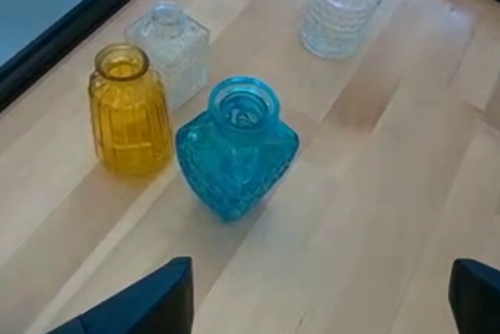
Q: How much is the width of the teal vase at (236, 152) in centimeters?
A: 7.6
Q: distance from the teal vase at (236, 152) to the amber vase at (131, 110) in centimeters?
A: 8.8
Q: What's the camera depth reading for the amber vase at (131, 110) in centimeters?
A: 35.1
